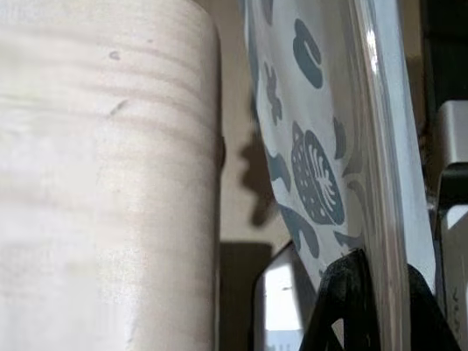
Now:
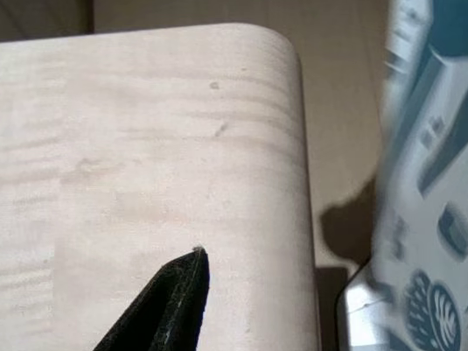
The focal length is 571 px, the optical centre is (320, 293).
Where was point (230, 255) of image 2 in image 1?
[116, 253]
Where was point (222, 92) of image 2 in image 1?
[123, 64]
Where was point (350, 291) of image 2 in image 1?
[270, 271]
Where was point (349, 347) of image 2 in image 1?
[264, 331]
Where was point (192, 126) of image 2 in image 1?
[83, 100]
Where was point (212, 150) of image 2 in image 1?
[105, 130]
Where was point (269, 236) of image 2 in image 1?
[164, 235]
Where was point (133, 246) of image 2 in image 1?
[3, 233]
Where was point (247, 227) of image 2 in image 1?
[139, 222]
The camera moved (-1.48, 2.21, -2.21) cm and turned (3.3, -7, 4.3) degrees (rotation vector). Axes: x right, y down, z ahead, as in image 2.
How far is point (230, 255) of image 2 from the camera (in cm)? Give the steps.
Match in image 1: (116, 253)
Lens distortion: small
Without the rotation = (116, 253) rotated by (-3.3, 7, -4.3) degrees = (191, 299)
Shift in y = 299 - 255 = 44 px
Pixels from centre = 299 - 293 = 6 px
Depth = (focal length * move down - pixels from centre * move ahead) / shift = (571 * 2.21 - 6 * (-2.21)) / 44 = (1261.91 - (-13.26)) / 44 = 1275.17 / 44 = 29.0 cm
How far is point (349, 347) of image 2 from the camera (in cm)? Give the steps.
Match in image 1: (264, 331)
Lens distortion: small
Without the rotation = (264, 331) rotated by (-3.3, 7, -4.3) degrees = (338, 365)
Shift in y = 365 - 347 = 18 px
Pixels from centre = 365 - 293 = 72 px
Depth = (focal length * move down - pixels from centre * move ahead) / shift = (571 * 2.21 - 72 * (-2.21)) / 18 = (1261.91 - (-159.12)) / 18 = 1421.03 / 18 = 78.9 cm
